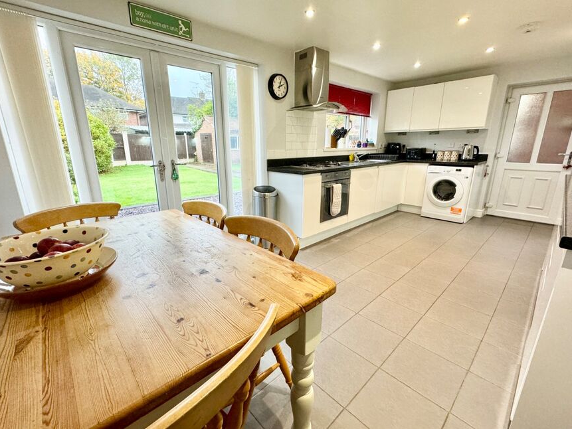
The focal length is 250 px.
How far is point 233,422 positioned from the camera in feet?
1.76

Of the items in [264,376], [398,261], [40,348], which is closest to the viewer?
[40,348]

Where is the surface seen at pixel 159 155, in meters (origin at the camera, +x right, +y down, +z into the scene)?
(-1.26, -0.59, 2.46)

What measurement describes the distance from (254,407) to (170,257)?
84 cm

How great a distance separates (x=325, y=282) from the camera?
776mm

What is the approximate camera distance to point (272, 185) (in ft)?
10.5

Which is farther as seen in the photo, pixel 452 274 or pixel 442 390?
pixel 452 274

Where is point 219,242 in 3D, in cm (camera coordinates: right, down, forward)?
(-29, 12, 107)

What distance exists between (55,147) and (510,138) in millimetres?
5614

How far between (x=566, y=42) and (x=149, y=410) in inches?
188

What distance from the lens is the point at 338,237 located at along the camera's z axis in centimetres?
340

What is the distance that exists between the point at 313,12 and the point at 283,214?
78.9 inches

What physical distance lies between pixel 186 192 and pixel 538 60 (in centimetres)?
495

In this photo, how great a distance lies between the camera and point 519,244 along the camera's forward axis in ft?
10.2

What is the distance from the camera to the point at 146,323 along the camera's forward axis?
0.59 m

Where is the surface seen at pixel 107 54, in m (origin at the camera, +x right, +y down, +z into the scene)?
(-1.53, -1.37, 2.10)

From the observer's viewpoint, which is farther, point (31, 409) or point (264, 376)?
point (264, 376)

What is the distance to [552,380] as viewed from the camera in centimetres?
88

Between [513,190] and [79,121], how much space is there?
564 centimetres

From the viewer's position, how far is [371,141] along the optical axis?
4.82 meters

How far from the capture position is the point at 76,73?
1956 millimetres

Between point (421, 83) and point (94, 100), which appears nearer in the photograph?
point (94, 100)

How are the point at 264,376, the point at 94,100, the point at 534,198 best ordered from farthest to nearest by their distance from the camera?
the point at 534,198, the point at 94,100, the point at 264,376
